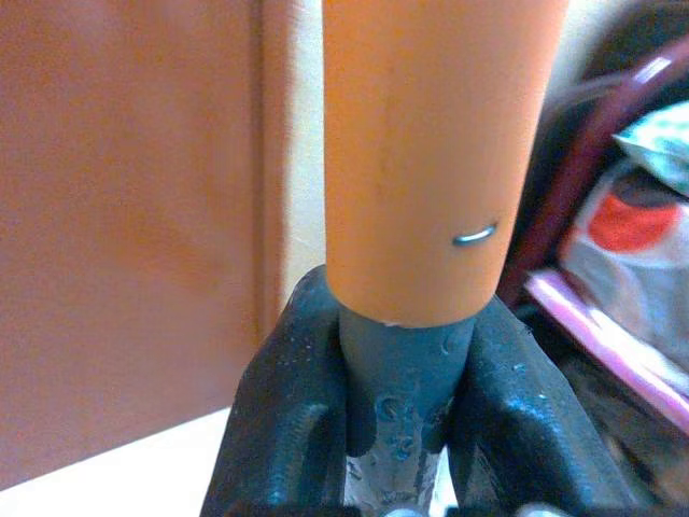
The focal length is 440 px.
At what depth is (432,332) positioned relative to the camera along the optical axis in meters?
0.060

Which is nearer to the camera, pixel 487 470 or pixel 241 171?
pixel 487 470

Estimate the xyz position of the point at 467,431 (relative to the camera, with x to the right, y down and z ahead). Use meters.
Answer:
(0.018, 0.026, 0.066)

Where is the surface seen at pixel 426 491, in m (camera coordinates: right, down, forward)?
(0.014, 0.041, 0.077)

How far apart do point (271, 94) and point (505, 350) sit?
0.499 metres

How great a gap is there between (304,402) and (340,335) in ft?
0.040

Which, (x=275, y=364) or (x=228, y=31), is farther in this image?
(x=228, y=31)

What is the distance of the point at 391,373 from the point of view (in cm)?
6.5

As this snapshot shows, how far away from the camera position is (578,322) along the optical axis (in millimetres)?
728

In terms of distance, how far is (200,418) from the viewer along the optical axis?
85.8 cm

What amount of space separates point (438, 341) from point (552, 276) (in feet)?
2.639

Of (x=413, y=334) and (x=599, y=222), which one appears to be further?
(x=599, y=222)

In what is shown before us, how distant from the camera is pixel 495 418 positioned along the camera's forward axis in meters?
0.060

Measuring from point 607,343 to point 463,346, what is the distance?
75.3cm

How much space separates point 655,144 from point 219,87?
58.6cm

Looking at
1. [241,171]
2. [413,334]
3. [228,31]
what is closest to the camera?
[413,334]

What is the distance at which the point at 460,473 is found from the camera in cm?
6.7

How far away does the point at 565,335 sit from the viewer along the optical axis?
2.471ft

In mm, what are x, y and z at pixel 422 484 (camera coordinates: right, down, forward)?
(13, 39, 75)

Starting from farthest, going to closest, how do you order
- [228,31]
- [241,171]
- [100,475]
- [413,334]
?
[100,475] > [241,171] > [228,31] > [413,334]

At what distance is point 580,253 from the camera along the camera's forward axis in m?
0.732

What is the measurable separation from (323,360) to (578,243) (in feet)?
2.532

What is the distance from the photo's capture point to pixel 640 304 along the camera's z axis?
0.660m
